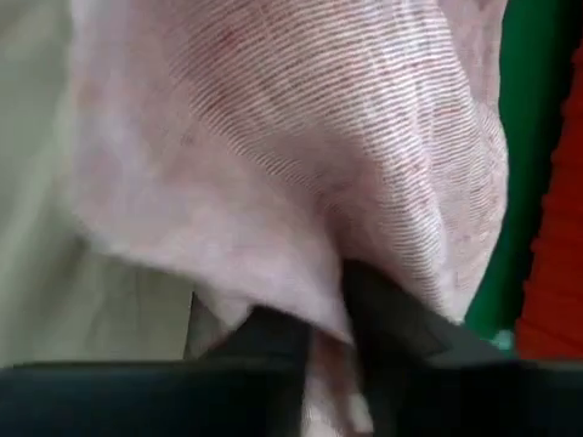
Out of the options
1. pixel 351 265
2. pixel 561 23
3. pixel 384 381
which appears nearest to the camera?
pixel 384 381

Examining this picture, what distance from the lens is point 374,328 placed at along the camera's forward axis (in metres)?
0.078

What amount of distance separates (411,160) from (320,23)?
0.033m

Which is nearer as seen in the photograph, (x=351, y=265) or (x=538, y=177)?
(x=351, y=265)

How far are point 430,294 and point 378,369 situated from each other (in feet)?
0.084

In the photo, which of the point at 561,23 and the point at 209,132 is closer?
the point at 209,132

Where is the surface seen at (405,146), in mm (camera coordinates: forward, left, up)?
(82, -24, 15)

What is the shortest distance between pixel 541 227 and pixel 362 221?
259 millimetres

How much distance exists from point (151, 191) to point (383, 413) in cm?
7.0

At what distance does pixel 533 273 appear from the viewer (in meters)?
0.295

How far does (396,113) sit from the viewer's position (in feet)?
0.266

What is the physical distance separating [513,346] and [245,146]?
1.047ft

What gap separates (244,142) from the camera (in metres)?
0.088

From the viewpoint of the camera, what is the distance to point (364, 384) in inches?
3.41

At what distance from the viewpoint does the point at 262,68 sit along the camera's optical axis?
0.258 ft

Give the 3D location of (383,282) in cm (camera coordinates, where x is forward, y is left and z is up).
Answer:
(8.9, -2.1, -1.4)

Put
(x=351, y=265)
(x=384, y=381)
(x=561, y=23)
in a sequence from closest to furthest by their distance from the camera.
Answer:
(x=384, y=381)
(x=351, y=265)
(x=561, y=23)

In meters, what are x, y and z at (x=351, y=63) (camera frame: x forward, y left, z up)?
(0.077, -0.012, 0.030)

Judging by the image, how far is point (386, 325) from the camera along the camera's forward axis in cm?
7.2

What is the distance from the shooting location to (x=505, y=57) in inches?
9.89

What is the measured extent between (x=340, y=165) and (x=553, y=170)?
0.263 m

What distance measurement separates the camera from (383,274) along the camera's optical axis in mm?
95

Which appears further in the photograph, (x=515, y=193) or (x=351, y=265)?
(x=515, y=193)
